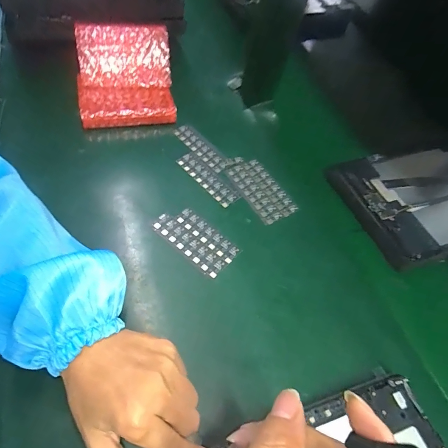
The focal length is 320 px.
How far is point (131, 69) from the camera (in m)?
0.398
